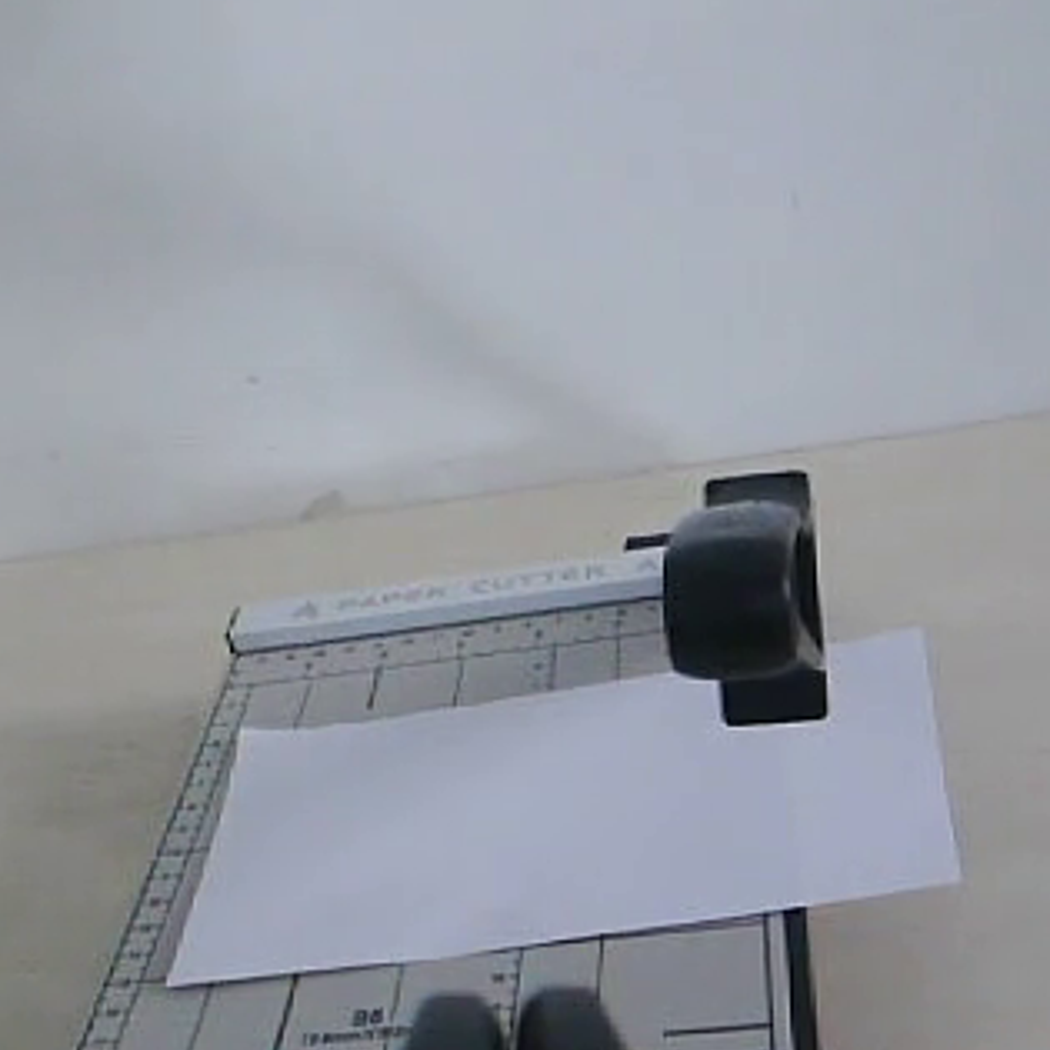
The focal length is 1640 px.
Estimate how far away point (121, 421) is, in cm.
69.7
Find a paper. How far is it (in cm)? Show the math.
Location: (605, 808)
Edges: (208, 866), (936, 757)
Apparent span = sqrt((936 - 208)^2 + (866 - 757)^2) = 736 px
Actual span ≈ 20.4 cm
Distance = focal length * actual span / apparent span = 1640 * 20.4 / 736 = 45.5 cm
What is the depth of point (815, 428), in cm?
66.6
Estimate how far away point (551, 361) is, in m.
0.660
